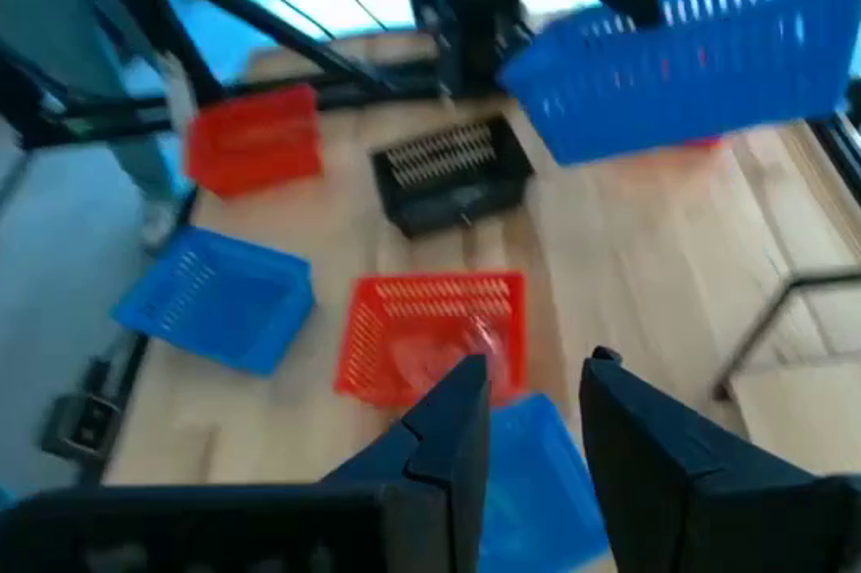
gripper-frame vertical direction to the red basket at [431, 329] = down
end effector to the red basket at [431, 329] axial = 35.1 centimeters
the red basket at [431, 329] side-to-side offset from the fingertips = left by 6.5 centimeters
